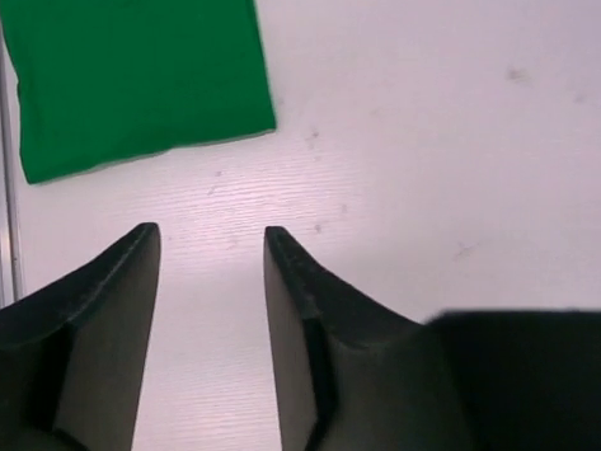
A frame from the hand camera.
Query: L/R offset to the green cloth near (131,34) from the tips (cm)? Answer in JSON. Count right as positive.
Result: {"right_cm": -8.9}
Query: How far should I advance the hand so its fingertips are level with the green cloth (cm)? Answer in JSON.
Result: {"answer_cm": 31.8}
